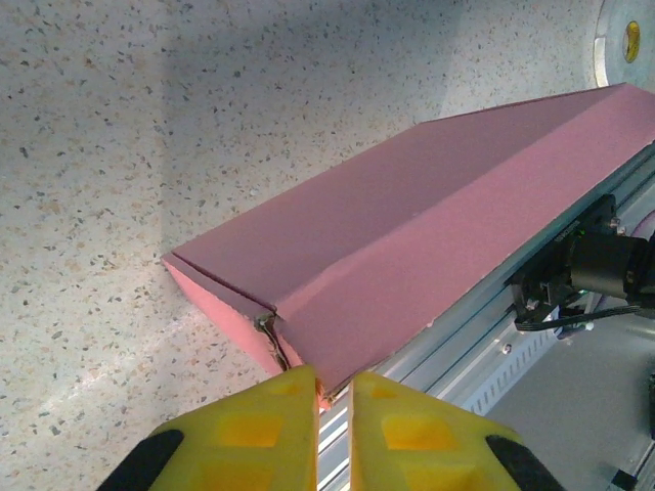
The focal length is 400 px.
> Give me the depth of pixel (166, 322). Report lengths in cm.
21.0
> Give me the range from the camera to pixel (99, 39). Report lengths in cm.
17.4
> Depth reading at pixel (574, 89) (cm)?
39.5
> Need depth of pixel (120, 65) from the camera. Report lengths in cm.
17.9
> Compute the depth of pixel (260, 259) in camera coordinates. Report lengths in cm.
13.8
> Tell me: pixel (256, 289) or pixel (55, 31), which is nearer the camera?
pixel (256, 289)
